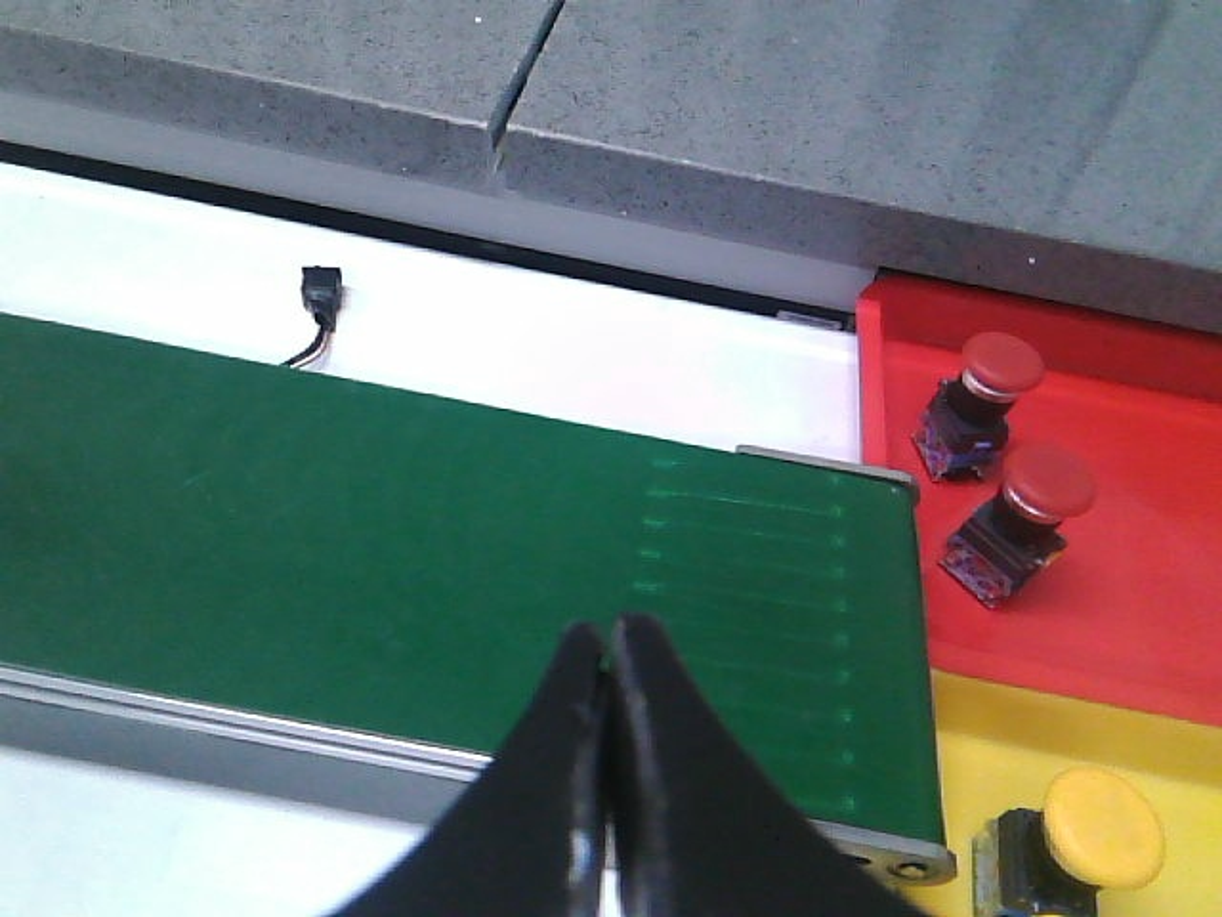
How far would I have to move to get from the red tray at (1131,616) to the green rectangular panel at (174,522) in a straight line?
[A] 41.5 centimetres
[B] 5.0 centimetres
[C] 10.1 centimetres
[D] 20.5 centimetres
[A] 41.5 centimetres
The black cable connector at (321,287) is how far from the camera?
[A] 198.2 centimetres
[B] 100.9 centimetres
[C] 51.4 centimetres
[C] 51.4 centimetres
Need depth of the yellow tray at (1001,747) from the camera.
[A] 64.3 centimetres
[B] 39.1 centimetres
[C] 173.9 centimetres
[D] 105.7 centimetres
[B] 39.1 centimetres
